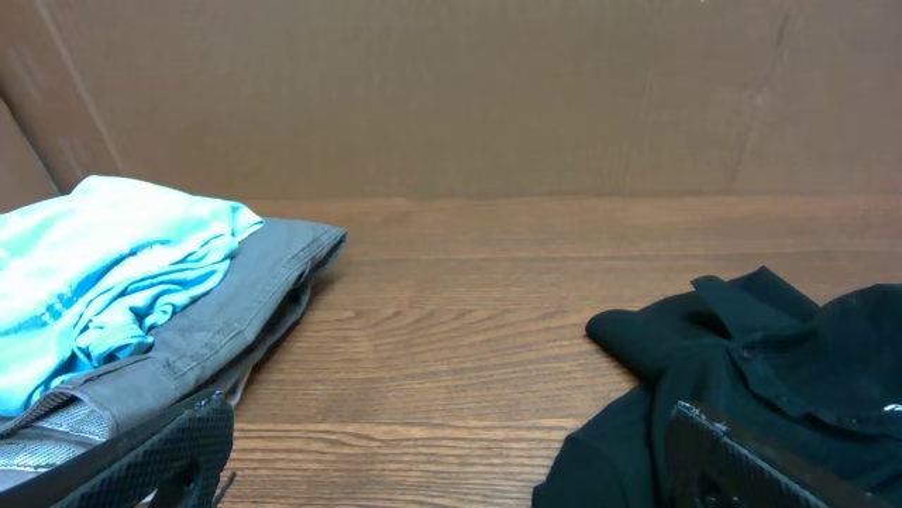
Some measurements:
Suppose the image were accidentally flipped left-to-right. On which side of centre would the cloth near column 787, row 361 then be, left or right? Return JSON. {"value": "left"}
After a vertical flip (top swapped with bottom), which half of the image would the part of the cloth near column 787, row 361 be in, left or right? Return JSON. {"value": "right"}
